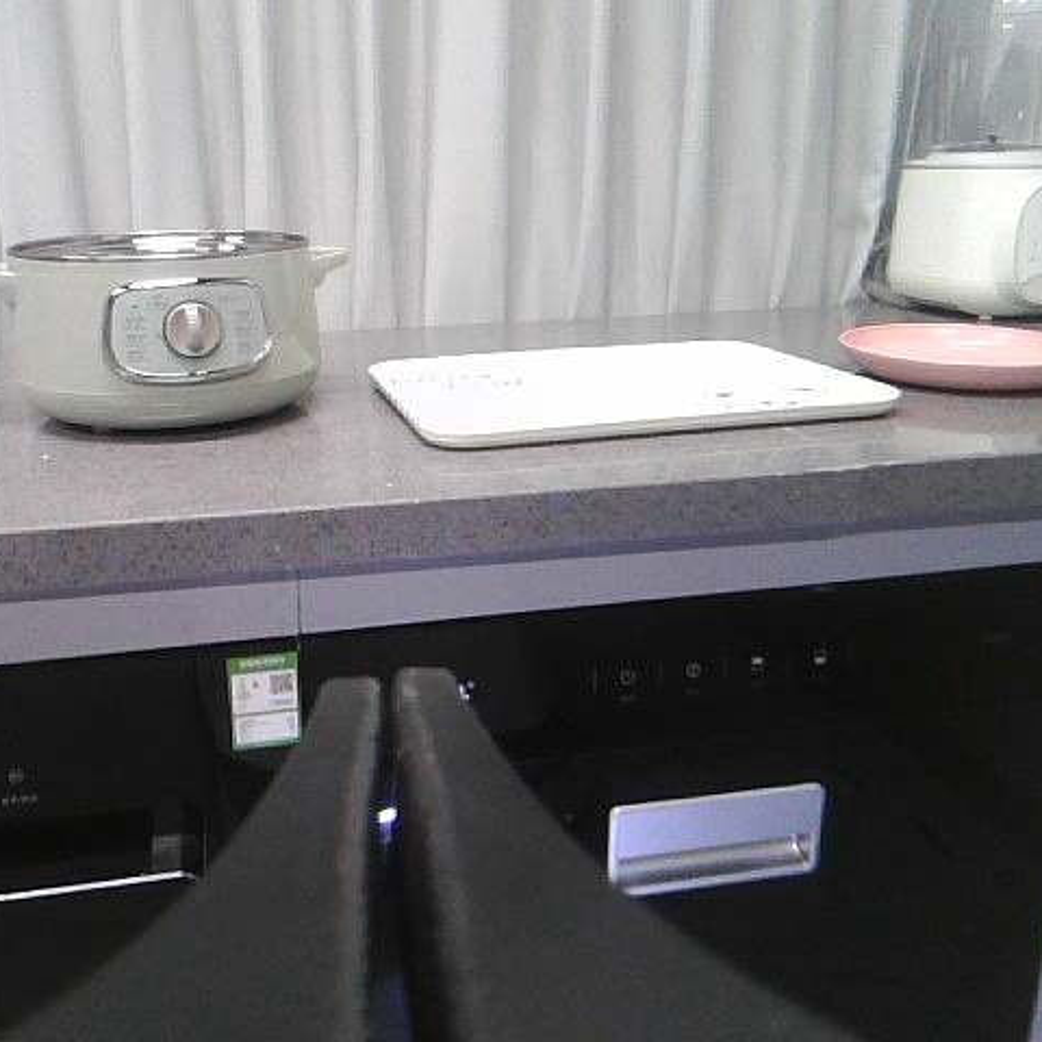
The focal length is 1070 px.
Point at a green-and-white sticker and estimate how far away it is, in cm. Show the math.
Pixel: (265, 710)
Opposite edges: (231, 703), (298, 698)
Size in pixels = sqrt((298 - 231)^2 + (703 - 698)^2) = 67 px
Physical size: about 4.3 cm
Distance = focal length * physical size / size in pixels = 1070 * 4.3 / 67 = 68.7 cm
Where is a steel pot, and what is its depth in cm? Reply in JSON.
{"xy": [140, 326], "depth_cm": 75.6}
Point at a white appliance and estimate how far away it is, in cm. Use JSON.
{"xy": [995, 229], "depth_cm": 115.7}
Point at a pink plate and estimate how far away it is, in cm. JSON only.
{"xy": [984, 367], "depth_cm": 85.2}
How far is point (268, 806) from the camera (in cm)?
8.6
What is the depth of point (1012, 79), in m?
1.205
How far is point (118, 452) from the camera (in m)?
0.768
